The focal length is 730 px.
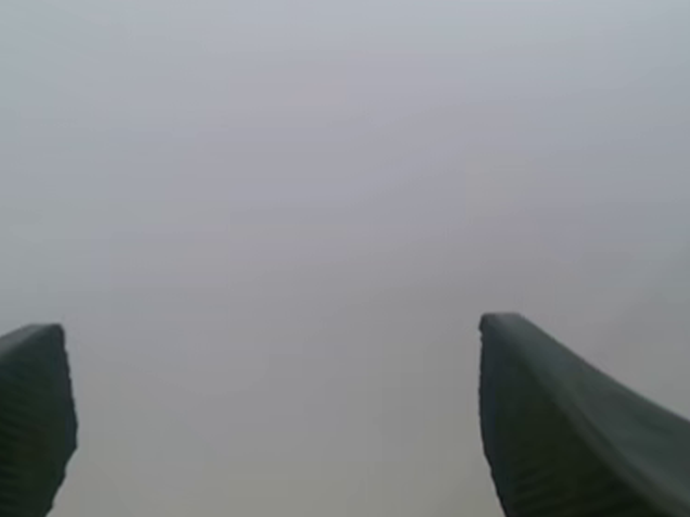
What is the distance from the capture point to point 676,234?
0.574 meters

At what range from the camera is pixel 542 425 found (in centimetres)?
9.3

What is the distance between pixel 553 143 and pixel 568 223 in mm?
64

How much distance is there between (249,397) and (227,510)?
0.092m

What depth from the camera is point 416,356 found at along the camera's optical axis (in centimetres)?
56.8

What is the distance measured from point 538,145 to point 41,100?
0.369 m

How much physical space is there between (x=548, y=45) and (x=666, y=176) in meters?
0.143

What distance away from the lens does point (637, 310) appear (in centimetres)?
58.3

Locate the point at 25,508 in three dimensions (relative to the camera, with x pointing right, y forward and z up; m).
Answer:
(-0.046, 0.109, -0.036)

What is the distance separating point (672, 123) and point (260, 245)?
337 millimetres

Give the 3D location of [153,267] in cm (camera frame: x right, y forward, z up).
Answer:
(-13.9, 52.8, -0.6)

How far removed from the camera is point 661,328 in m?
0.588

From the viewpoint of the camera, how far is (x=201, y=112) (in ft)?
1.710

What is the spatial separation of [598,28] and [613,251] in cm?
17.6

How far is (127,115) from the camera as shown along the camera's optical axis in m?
0.516

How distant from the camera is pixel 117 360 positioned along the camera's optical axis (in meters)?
0.538

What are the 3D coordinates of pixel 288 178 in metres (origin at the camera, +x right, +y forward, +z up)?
(-0.041, 0.530, 0.059)

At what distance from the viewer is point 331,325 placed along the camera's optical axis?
21.82 inches
